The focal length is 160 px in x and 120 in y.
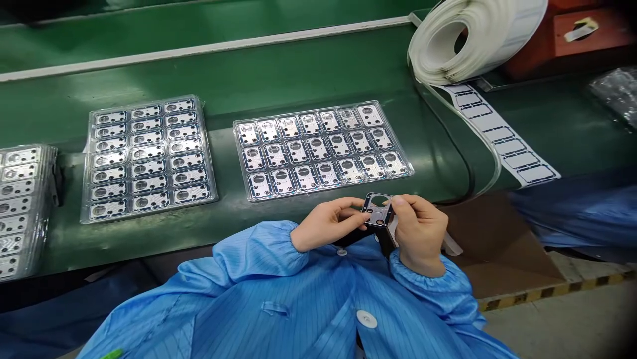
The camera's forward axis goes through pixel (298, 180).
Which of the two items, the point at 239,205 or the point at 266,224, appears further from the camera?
the point at 239,205

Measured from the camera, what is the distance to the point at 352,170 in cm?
30.8

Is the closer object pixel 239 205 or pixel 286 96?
pixel 239 205

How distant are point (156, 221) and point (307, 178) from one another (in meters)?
0.30

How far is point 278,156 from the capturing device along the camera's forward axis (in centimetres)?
31.7

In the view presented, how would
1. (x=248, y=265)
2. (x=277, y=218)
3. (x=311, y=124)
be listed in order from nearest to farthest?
1. (x=248, y=265)
2. (x=277, y=218)
3. (x=311, y=124)

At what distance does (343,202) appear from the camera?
0.746ft

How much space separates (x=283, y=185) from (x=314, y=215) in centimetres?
10.7

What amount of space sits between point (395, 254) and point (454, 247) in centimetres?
71.9

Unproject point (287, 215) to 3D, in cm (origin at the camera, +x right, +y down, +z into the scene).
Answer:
(-2.0, 8.5, 29.4)

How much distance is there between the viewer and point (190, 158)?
311 mm

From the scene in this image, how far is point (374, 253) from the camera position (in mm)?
368

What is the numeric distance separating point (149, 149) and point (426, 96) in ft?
2.00

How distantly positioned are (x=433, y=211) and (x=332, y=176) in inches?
6.37

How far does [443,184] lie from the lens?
316mm

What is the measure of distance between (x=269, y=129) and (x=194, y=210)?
257mm

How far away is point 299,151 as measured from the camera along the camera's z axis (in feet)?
1.05

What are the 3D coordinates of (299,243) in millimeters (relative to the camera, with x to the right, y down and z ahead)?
(2, 108, 205)

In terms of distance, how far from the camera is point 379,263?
13.56 inches

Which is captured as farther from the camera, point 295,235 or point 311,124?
point 311,124

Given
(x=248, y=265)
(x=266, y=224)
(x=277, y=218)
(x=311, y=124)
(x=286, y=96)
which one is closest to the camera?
(x=248, y=265)

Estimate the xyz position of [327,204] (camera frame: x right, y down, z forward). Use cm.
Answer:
(4.2, 4.6, 22.7)

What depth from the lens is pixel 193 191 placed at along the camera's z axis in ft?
0.96
